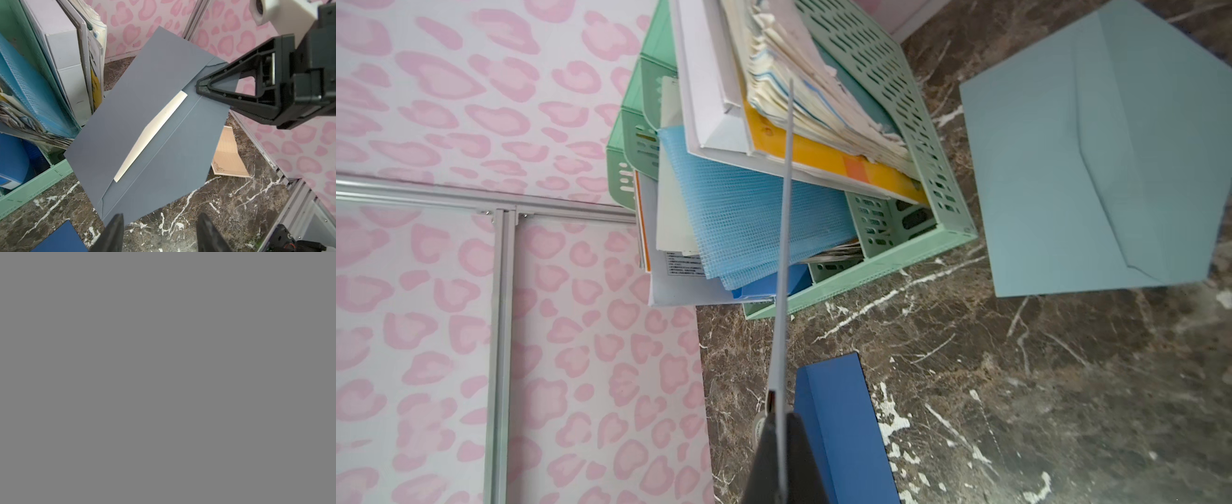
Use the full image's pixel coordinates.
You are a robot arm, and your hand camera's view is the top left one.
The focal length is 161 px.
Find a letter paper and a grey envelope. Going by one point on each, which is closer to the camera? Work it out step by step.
Letter paper: at (152, 134), depth ≈ 18.3 cm
Grey envelope: at (122, 106), depth ≈ 20.5 cm
Depths: 18.3 < 20.5
Answer: letter paper
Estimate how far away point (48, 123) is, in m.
0.21
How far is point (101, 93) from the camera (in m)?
0.31
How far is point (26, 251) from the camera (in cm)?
31.4
